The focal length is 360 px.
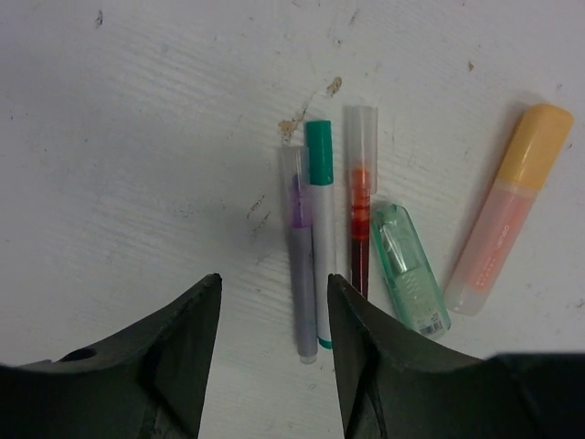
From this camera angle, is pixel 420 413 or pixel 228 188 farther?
pixel 228 188

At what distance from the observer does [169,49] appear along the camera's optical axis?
0.157m

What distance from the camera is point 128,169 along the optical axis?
167 millimetres

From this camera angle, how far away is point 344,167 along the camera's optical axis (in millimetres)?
181

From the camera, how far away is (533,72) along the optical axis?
18.3 centimetres

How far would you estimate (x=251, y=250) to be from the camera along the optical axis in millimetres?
186

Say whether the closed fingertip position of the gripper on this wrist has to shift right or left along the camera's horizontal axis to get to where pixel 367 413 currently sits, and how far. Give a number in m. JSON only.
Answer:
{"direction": "right", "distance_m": 0.023}

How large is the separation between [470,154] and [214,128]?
0.133 meters

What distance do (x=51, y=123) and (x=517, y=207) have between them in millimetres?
229

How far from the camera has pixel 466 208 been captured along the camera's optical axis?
0.197 m

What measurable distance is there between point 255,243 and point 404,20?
0.130m

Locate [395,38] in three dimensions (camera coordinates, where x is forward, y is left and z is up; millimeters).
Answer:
(169, -46, 87)

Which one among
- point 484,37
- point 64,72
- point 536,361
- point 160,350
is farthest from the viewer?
point 484,37

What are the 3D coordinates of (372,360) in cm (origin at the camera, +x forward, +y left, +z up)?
(7.3, -1.5, -2.8)

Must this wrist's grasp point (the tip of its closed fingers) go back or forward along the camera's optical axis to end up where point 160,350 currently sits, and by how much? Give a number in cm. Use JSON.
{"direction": "back", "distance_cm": 7.2}

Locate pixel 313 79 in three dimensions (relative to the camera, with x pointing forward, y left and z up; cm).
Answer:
(16.8, -0.7, 6.8)

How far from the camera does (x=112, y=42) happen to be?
6.02 inches

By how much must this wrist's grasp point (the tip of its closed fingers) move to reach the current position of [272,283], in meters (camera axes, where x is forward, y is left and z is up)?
(0.044, 0.006, -0.008)

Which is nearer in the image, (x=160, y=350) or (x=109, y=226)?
(x=160, y=350)

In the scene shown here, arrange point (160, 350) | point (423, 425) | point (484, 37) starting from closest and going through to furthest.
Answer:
point (423, 425), point (160, 350), point (484, 37)

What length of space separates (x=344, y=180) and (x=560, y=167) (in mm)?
126

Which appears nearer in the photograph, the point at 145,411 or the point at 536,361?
the point at 536,361

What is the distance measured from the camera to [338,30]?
16.4 cm

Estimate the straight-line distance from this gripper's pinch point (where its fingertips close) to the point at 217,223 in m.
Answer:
0.051

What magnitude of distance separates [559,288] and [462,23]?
0.555 feet

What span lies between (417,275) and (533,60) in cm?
12.6

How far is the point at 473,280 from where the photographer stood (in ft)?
0.636
